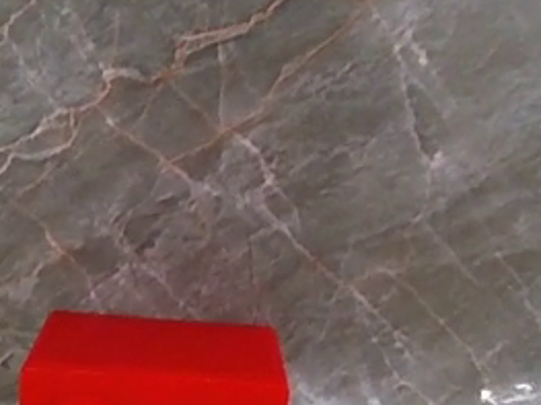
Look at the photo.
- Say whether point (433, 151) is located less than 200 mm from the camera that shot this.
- Yes.
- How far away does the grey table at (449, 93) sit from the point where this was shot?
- Measured from the camera, the grey table at (449, 93) is 106 mm away.
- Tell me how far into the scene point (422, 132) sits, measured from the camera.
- Point (422, 132) sits 107 mm from the camera.
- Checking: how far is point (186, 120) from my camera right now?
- Point (186, 120) is at a depth of 104 mm.
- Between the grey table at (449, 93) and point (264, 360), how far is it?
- Point (264, 360) and the grey table at (449, 93) sit about 42 mm from each other.
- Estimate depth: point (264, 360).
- From the lens, point (264, 360) is about 100 mm away.
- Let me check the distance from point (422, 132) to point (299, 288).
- The straight-line distance between point (422, 132) and point (299, 288) is 26 mm.
